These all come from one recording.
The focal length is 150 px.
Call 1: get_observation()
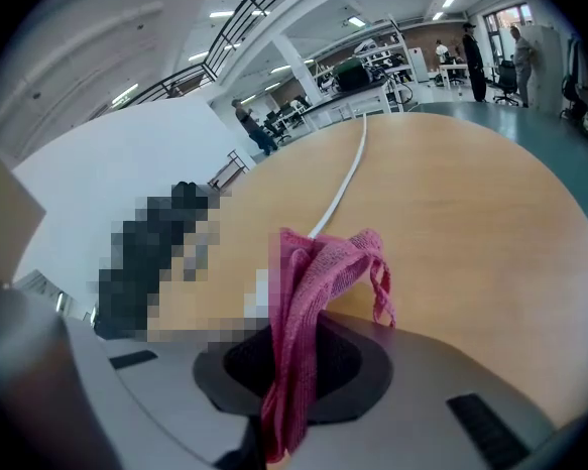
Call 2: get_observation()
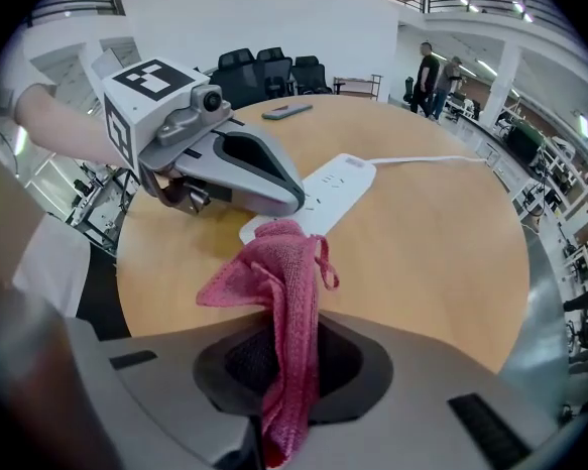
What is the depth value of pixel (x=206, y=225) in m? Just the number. 0.190
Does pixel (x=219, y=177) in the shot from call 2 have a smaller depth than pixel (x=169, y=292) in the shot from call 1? Yes.
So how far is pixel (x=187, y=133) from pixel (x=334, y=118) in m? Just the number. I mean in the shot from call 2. 0.422
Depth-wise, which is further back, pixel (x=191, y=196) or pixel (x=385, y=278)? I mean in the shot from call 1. pixel (x=191, y=196)
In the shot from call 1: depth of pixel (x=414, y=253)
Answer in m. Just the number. 0.122
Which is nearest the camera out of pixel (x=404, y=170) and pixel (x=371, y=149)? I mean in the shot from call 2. pixel (x=404, y=170)
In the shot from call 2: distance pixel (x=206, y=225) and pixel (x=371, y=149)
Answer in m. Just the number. 0.324
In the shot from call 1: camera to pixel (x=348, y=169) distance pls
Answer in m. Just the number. 0.261
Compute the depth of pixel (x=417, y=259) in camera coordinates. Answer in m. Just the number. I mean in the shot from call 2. 0.138
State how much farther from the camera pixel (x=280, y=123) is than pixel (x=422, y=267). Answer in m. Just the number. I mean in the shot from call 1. 5.749
